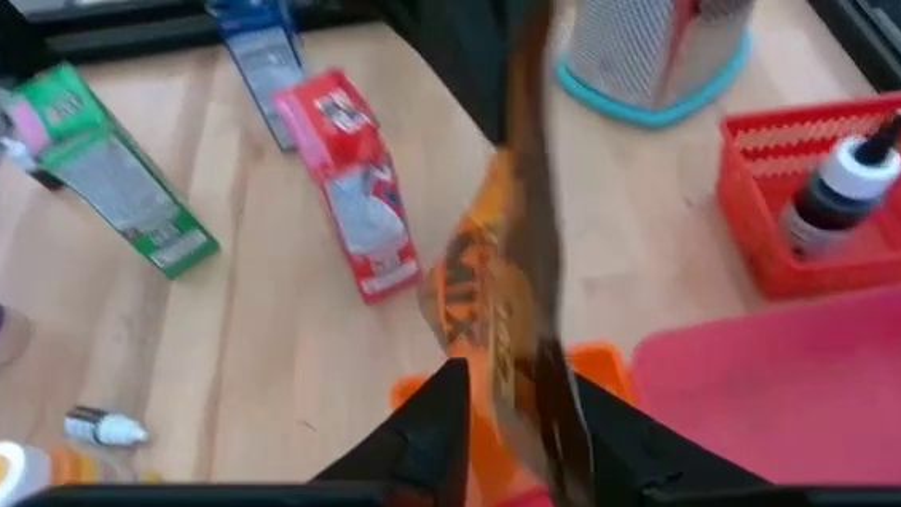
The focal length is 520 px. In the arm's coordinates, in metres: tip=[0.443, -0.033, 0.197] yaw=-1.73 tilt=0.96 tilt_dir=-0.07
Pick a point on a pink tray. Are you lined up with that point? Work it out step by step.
Pink tray: at (799, 375)
Where the gripper would land if lowered straight down: (510, 491)
Gap right in the picture ≈ 0.165 m
Gap up in the picture ≈ 0.076 m
Picture right, in the arm's axes = (cos(yaw), sin(yaw)) = (cos(-1.73), sin(-1.73)) = (-0.159, -0.987)
Picture up, in the arm's axes = (-sin(yaw), cos(yaw)) = (0.987, -0.159)
Move = gap right × picture right + gap up × picture up = 0.165 × (-0.159, -0.987) + 0.076 × (0.987, -0.159) = (0.049, -0.175) m
New position = tip + move = (0.443, -0.033) + (0.049, -0.175) = (0.492, -0.208) m
Length of the move = √(0.049² + (-0.175)²) = 0.182 m
Lined up (within 0.02 m)? 0.182 ≥ 0.02, so no
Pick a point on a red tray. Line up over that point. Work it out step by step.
Red tray: at (758, 239)
Where the gripper would land if lowered straight down: (510, 491)
Gap right in the picture ≈ 0.150 m
Gap up in the picture ≈ 0.145 m
Picture right, in the arm's axes = (cos(yaw), sin(yaw)) = (cos(-1.73), sin(-1.73)) = (-0.159, -0.987)
Picture up, in the arm's axes = (-sin(yaw), cos(yaw)) = (0.987, -0.159)
Move = gap right × picture right + gap up × picture up = 0.150 × (-0.159, -0.987) + 0.145 × (0.987, -0.159) = (0.119, -0.171) m
New position = tip + move = (0.443, -0.033) + (0.119, -0.171) = (0.562, -0.204) m
Length of the move = √(0.119² + (-0.171)²) = 0.208 m
Lined up to begin with (within 0.02 m)? 0.208 ≥ 0.02, so no
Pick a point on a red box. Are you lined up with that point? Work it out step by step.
Red box: at (354, 182)
Where the gripper would land if lowered straight down: (510, 491)
Gap right in the picture ≈ -0.067 m
Gap up in the picture ≈ 0.138 m
Picture right, in the arm's axes = (cos(yaw), sin(yaw)) = (cos(-1.73), sin(-1.73)) = (-0.159, -0.987)
Picture up, in the arm's axes = (-sin(yaw), cos(yaw)) = (0.987, -0.159)
Move = gap right × picture right + gap up × picture up = -0.067 × (-0.159, -0.987) + 0.138 × (0.987, -0.159) = (0.147, 0.044) m
New position = tip + move = (0.443, -0.033) + (0.147, 0.044) = (0.590, 0.011) m
Length of the move = √(0.147² + 0.044²) = 0.153 m
Lined up (within 0.02 m)? 0.153 ≥ 0.02, so no
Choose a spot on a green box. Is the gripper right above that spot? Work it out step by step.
Green box: at (104, 168)
Where the gripper would land if lowered straight down: (510, 491)
Gap right in the picture ≈ -0.211 m
Gap up in the picture ≈ 0.166 m
Picture right, in the arm's axes = (cos(yaw), sin(yaw)) = (cos(-1.73), sin(-1.73)) = (-0.159, -0.987)
Picture up, in the arm's axes = (-sin(yaw), cos(yaw)) = (0.987, -0.159)
Move = gap right × picture right + gap up × picture up = -0.211 × (-0.159, -0.987) + 0.166 × (0.987, -0.159) = (0.197, 0.182) m
New position = tip + move = (0.443, -0.033) + (0.197, 0.182) = (0.640, 0.149) m
Length of the move = √(0.197² + 0.182²) = 0.268 m
Lined up (within 0.02 m)? 0.268 ≥ 0.02, so no
